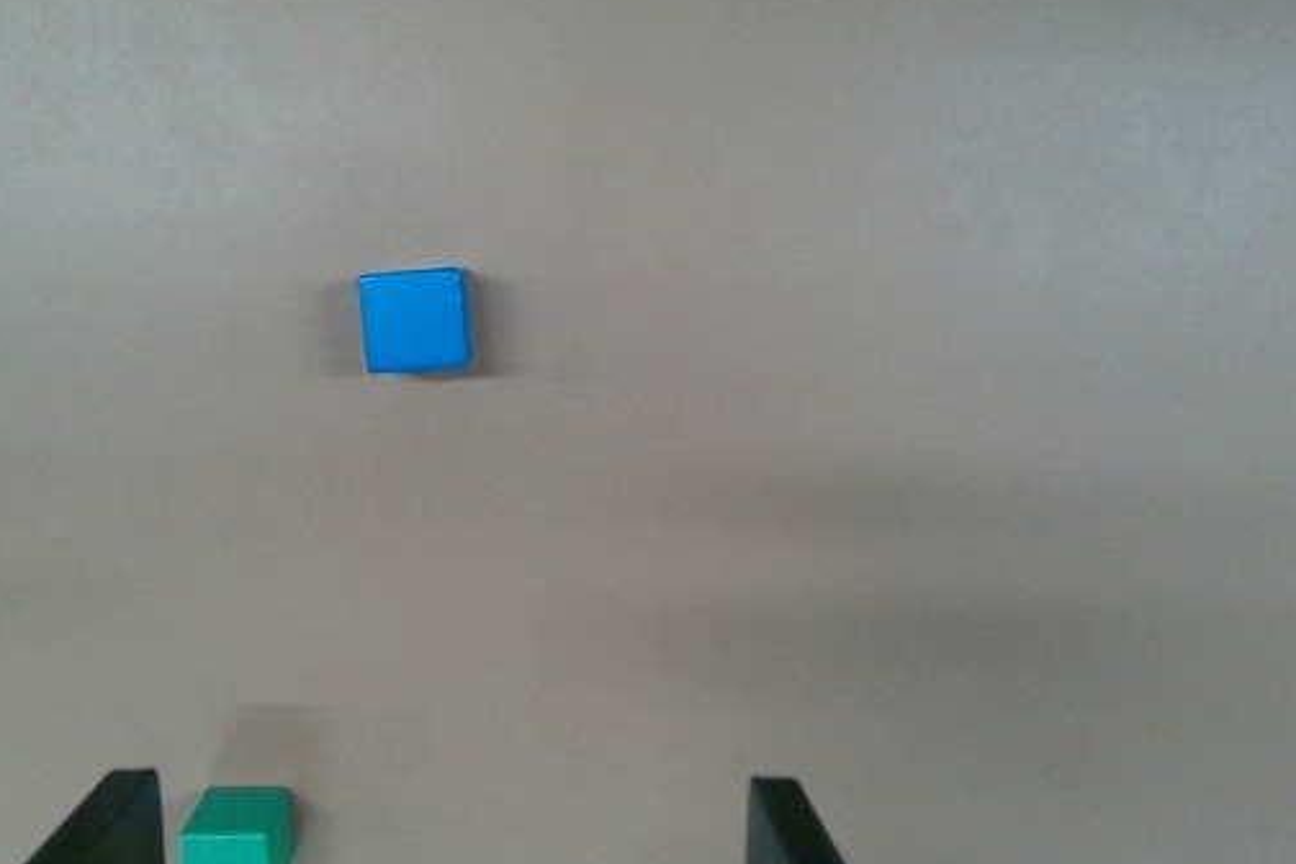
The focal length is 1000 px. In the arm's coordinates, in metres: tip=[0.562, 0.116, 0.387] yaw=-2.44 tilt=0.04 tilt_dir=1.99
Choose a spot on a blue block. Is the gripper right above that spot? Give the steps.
Blue block: pixel (412, 312)
Going straight down, the gripper lands at: (512, 438)
Gap right in the image ≈ -0.047 m
Gap up in the image ≈ 0.071 m
Image right, in the arm's axes = (cos(yaw), sin(yaw)) = (cos(-2.44), sin(-2.44)) = (-0.764, -0.645)
Image up, in the arm's axes = (-sin(yaw), cos(yaw)) = (0.645, -0.764)
Move = gap right * image right + gap up * image up = -0.047 * (-0.764, -0.645) + 0.071 * (0.645, -0.764) = (0.082, -0.024) m
Target = tip + move = (0.562, 0.116) + (0.082, -0.024) = (0.644, 0.092) m
Length of the move = sqrt(0.082^2 + (-0.024)^2) = 0.085 m
Lined up (within 0.02 m)? 0.085 >= 0.02, so no
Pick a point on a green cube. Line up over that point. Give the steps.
Green cube: pixel (243, 826)
Going straight down, the gripper lands at: (512, 438)
Gap right in the image ≈ -0.154 m
Gap up in the image ≈ -0.213 m
Image right, in the arm's axes = (cos(yaw), sin(yaw)) = (cos(-2.44), sin(-2.44)) = (-0.764, -0.645)
Image up, in the arm's axes = (-sin(yaw), cos(yaw)) = (0.645, -0.764)
Move = gap right * image right + gap up * image up = -0.154 * (-0.764, -0.645) + (-0.213) * (0.645, -0.764) = (-0.020, 0.262) m
Target = tip + move = (0.562, 0.116) + (-0.020, 0.262) = (0.542, 0.378) m
Length of the move = sqrt((-0.020)^2 + 0.262^2) = 0.263 m
Lined up to begin with (within 0.02 m)? 0.263 >= 0.02, so no
